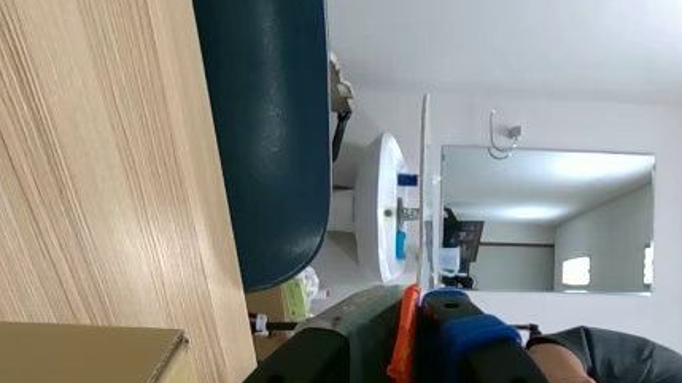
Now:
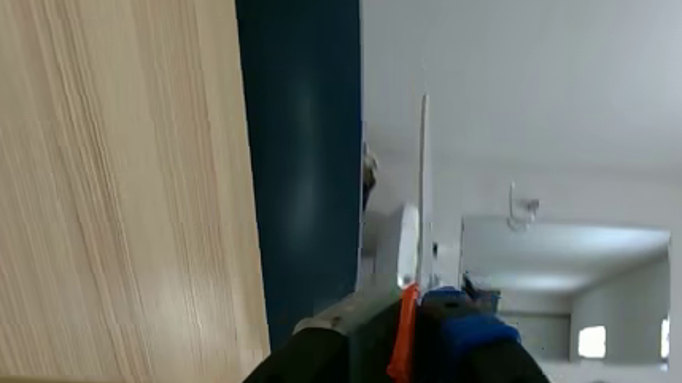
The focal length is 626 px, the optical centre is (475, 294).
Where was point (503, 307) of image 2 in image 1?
[485, 238]
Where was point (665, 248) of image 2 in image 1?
[649, 174]
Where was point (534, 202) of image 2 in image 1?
[516, 129]
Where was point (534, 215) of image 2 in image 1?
[516, 142]
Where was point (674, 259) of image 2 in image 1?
[658, 185]
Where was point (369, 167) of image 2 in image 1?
[344, 97]
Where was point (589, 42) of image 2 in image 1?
out of view
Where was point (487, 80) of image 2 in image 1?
out of view
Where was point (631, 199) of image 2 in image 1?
[615, 124]
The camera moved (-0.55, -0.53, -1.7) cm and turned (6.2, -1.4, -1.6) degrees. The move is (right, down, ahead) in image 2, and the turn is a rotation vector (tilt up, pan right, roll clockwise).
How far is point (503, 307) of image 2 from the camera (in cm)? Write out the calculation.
Match in image 1: (485, 238)
Lens distortion: small
Corrected for the turn = (485, 238) rotated by (-6.2, 1.4, 1.6) degrees = (501, 306)
Shift in x = 501 − 503 = -2 px, too small to triangulate
Estimated depth ≈ 284.9 cm
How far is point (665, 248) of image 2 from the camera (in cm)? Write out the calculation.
Match in image 1: (649, 174)
Lens distortion: small
Corrected for the turn = (649, 174) rotated by (-6.2, 1.4, 1.6) degrees = (665, 248)
Shift in x = 665 − 665 = 0 px, too small to triangulate
Estimated depth ≈ 266.1 cm
